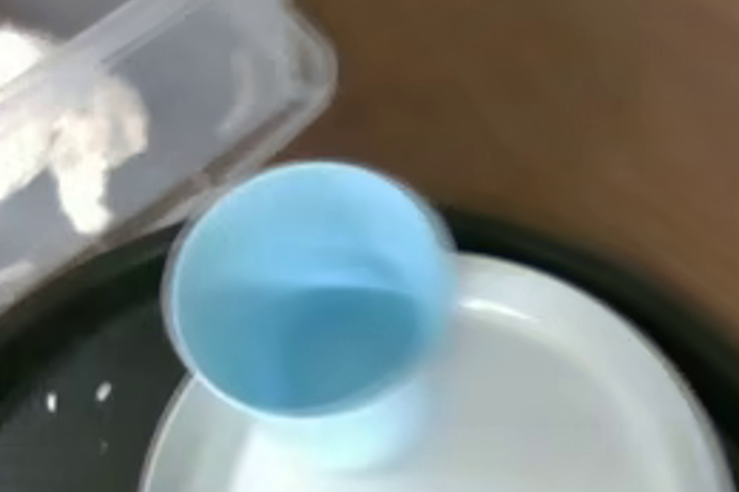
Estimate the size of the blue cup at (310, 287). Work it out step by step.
Actual size ≈ 8.1 cm
Endpoints: (275, 433), (341, 162)
Size in the image = √((341 - 275)² + (433 - 162)²) = 279 px
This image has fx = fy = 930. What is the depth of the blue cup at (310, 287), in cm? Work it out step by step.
Distance from the camera = focal length · actual size / size in the image = 930 · 8.1 / 279 = 27.0 cm
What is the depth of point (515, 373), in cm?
32.8
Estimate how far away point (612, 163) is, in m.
0.362
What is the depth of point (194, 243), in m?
0.263
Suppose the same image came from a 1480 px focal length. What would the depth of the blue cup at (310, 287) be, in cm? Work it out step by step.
Distance from the camera = focal length · actual size / size in the image = 1480 · 8.1 / 279 = 43.0 cm
